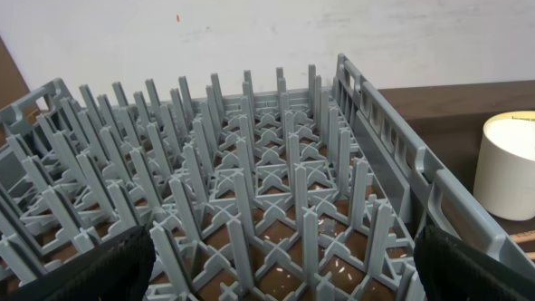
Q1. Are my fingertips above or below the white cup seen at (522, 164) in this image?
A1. below

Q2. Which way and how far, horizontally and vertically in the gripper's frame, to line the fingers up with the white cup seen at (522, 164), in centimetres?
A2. right by 21.9 cm / down by 6.4 cm

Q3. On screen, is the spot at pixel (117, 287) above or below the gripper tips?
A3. below

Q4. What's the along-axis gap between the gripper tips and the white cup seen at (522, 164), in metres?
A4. 0.155 m

